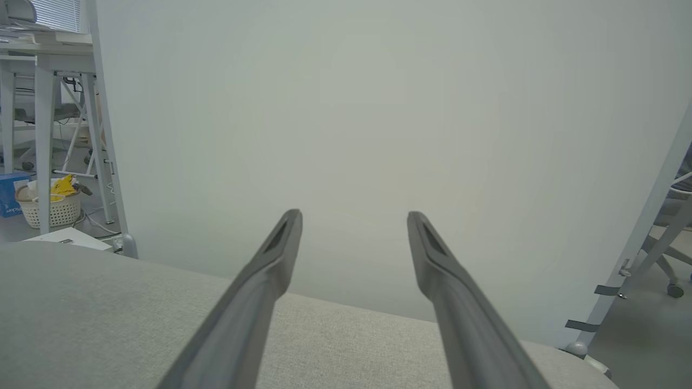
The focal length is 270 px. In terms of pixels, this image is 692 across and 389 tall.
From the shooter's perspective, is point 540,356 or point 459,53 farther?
point 459,53

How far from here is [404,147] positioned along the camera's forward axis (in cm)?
51.7

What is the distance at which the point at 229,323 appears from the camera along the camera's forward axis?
6.2cm

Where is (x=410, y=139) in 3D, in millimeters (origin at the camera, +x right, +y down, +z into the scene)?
(126, -104, 509)

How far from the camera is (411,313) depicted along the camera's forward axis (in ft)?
2.01

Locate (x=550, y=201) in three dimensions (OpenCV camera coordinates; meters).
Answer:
(0.384, 0.015, 0.485)

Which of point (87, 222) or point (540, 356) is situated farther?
point (87, 222)

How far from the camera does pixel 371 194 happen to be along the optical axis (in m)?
0.56

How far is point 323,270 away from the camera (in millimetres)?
639

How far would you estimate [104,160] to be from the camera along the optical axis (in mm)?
1337

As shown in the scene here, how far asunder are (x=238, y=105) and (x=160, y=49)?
225 mm

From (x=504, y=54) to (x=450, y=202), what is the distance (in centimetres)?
27.4

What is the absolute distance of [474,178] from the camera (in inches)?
19.81

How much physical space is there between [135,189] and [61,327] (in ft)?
1.64

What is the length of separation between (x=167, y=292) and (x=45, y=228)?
1.12 metres

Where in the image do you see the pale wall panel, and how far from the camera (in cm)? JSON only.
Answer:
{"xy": [346, 108], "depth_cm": 52.2}

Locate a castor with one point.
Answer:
[675, 290]

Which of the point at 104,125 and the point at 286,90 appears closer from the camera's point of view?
the point at 286,90

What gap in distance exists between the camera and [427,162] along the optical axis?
514 mm
